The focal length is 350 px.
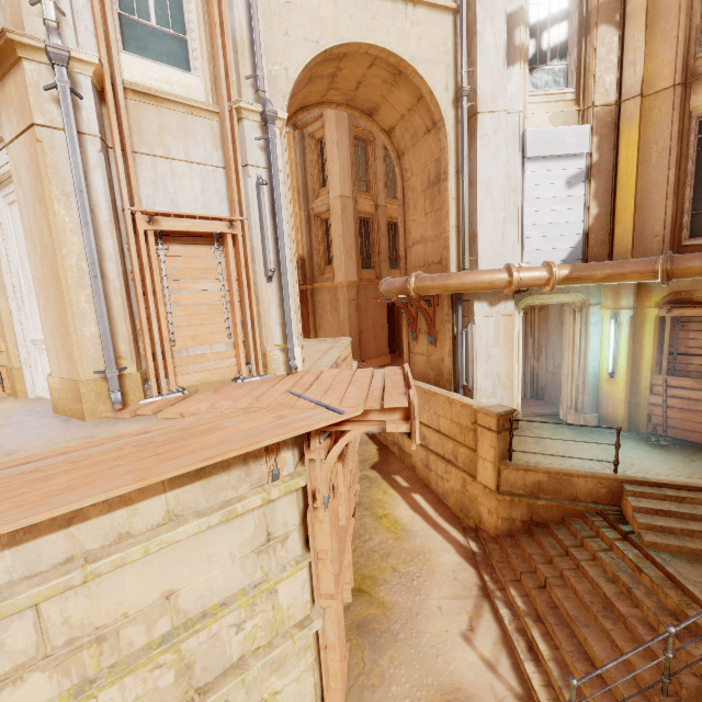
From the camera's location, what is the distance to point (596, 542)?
663 centimetres

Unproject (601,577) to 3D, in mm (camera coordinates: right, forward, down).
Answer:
(4326, 6059, 3910)

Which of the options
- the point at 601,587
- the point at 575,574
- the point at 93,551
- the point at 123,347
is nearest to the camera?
the point at 93,551

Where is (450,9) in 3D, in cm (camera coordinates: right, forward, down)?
(231, 817, -795)

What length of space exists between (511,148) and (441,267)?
315cm

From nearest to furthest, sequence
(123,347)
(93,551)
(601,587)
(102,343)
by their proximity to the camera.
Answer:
1. (93,551)
2. (102,343)
3. (123,347)
4. (601,587)

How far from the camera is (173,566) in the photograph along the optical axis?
3939mm

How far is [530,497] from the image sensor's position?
7.54 m

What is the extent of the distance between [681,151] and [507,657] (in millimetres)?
10799

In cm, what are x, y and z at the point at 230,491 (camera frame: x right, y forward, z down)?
(-147, 429, 172)

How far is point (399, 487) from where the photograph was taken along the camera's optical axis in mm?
10391

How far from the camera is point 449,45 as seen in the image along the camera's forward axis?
8320 millimetres

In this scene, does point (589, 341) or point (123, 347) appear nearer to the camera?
point (123, 347)

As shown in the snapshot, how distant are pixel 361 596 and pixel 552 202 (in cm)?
998

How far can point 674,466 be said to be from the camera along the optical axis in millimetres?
7207

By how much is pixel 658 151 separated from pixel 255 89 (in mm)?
8832

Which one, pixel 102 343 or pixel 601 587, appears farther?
pixel 601 587

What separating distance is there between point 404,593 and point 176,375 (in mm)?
6205

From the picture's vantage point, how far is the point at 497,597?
22.4 feet

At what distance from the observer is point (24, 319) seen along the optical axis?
621 centimetres

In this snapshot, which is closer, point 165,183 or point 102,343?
point 102,343

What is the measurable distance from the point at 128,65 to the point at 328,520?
290 inches

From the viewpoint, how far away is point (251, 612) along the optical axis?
4.52m
